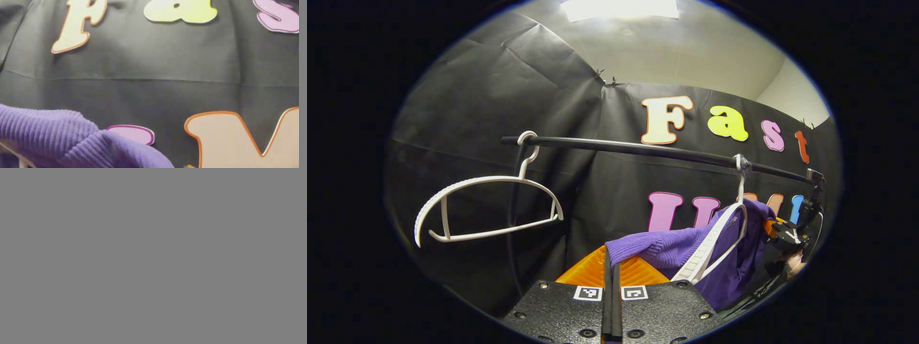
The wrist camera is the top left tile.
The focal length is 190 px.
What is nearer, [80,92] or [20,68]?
[80,92]

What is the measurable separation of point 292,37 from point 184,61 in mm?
400

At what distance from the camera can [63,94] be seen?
0.506m

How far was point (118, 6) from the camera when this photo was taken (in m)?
0.616

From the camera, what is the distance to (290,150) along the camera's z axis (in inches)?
12.69

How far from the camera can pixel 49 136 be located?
10.8cm

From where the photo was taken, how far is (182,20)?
53.7 cm

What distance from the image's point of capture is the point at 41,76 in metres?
0.555

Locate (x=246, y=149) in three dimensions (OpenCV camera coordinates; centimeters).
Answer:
(20.7, 16.3, 33.7)

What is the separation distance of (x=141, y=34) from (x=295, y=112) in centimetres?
49.4

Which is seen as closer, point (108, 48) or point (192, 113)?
point (192, 113)

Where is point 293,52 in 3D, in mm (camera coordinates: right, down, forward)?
(441, -118, 439)

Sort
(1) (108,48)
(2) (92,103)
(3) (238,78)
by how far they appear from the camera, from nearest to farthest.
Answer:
(3) (238,78) < (2) (92,103) < (1) (108,48)

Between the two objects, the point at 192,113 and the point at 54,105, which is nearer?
the point at 192,113

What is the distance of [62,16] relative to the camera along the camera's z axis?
0.671 meters

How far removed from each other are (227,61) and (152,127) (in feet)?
0.878

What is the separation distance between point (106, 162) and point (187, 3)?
1.992ft

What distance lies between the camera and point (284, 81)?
1.315ft

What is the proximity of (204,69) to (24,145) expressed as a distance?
0.419 meters

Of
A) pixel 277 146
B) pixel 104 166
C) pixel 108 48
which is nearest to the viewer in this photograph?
pixel 104 166

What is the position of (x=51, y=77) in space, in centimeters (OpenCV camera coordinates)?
(-31.8, -2.8, 54.2)

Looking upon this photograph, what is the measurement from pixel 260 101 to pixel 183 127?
8.04 inches

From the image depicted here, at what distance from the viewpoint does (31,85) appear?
546mm
